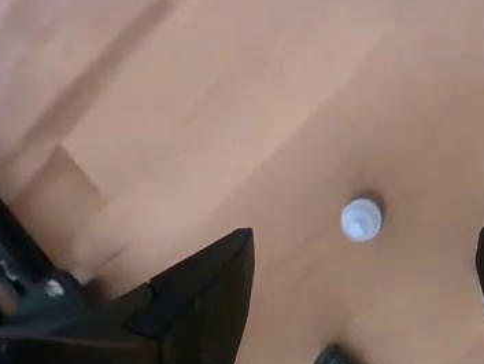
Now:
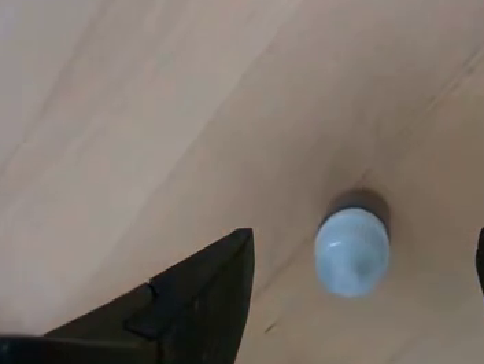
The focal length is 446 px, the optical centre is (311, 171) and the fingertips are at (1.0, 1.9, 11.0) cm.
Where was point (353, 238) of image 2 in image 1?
[362, 217]
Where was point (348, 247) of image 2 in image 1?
[358, 217]
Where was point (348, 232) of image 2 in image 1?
[360, 213]
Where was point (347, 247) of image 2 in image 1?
[357, 218]
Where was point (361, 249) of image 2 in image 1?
[365, 219]
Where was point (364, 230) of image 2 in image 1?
[369, 212]
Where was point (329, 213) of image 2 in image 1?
[350, 201]
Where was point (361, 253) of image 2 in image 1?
[365, 222]
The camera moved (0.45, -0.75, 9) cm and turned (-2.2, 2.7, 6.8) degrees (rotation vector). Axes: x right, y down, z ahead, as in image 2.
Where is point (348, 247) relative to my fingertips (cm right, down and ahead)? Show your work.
In image 1: (358, 217)
Lens distortion: small
Without the rotation = (358, 217) rotated by (2.2, -2.7, -6.8) degrees = (341, 195)
Shift in y = 195 − 247 = -52 px
Pixels from centre = 195 − 171 = 24 px
Depth = (focal length × move down − pixels from centre × move ahead) ÷ shift = (446 × (-0.75) − 24 × 9) ÷ (-52) = (-334.5 − 216) ÷ (-52) = -550.5 ÷ (-52) = 10.6 cm
Right of the camera = (x − centre x) × depth ÷ focal length = (348 − 311) × 10.6 ÷ 446 = 0.9 cm
Down from the camera = (y − centre y) × depth ÷ focal length = (247 − 171) × 10.6 ÷ 446 = 1.8 cm
Offset = (right, down, depth) − fingertips = (0.9, 1.8, 10.6) − (1.0, 1.9, 11.0) = (-0.1, -0.1, -0.4) cm
Between the fingers? yes
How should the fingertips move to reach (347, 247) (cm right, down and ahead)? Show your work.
In image 1: (357, 218)
Lens distortion: small
Without the rotation = (357, 218) rotated by (2.2, -2.7, -6.8) degrees = (340, 196)
Shift in y = 196 − 247 = -51 px
Pixels from centre = 196 − 171 = 25 px
Depth = (focal length × move down − pixels from centre × move ahead) ÷ shift = (446 × (-0.75) − 25 × 9) ÷ (-51) = (-334.5 − 225) ÷ (-51) = -559.5 ÷ (-51) = 11.0 cm
Right of the camera = (x − centre x) × depth ÷ focal length = (347 − 311) × 11.0 ÷ 446 = 0.9 cm
Down from the camera = (y − centre y) × depth ÷ focal length = (247 − 171) × 11.0 ÷ 446 = 1.9 cm
Offset = (right, down, depth) − fingertips = (0.9, 1.9, 11.0) − (1.0, 1.9, 11.0) = (-0.1, 0.0, 0.0) cm
Between the fingers? yes
